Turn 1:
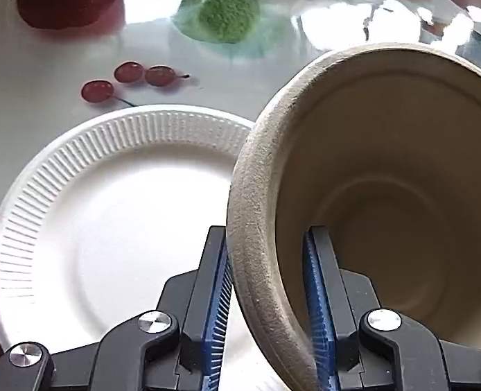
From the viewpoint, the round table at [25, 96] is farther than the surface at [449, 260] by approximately 3.0 in.
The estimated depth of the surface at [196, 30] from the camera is 11.6 in.
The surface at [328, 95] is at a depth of 5.3 in.
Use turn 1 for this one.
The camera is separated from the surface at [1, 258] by 6.8 in.
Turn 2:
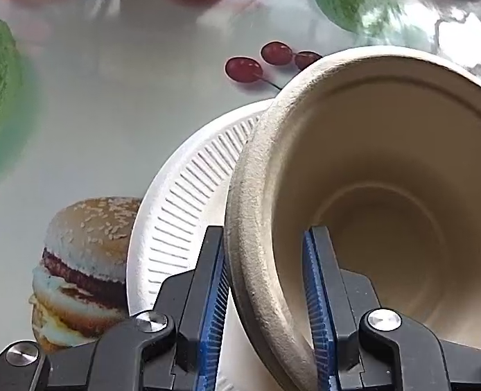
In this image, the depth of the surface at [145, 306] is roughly 5.8 in.
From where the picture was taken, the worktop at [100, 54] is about 8.3 in away.
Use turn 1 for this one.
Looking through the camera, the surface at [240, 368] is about 6.8 in away.
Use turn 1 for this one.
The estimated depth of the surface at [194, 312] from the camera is 3.5 in.
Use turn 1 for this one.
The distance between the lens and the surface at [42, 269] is 7.1 in.
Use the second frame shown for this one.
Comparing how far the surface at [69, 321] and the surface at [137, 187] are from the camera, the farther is the surface at [137, 187].
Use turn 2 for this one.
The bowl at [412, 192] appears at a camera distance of 6.6 in.
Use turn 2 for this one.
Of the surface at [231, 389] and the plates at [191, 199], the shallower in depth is the surface at [231, 389].
